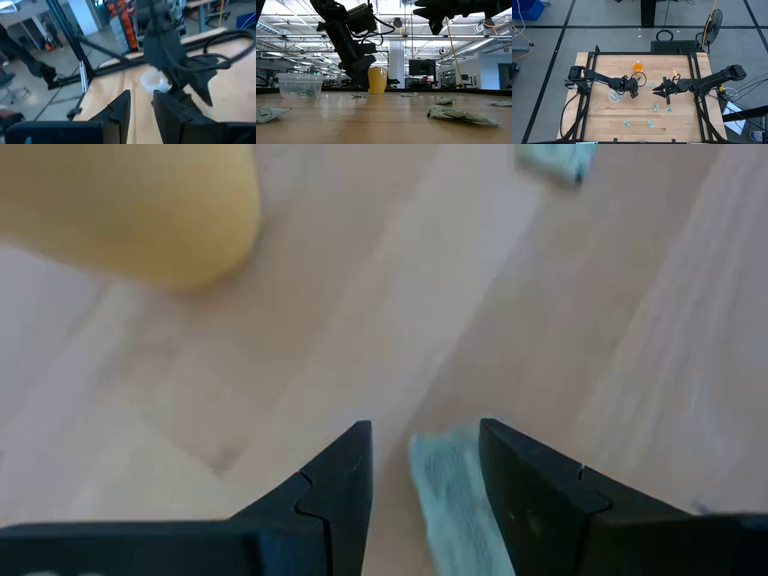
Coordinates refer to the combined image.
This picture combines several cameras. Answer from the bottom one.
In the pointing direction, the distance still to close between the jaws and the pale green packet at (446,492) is 0.3 inches.
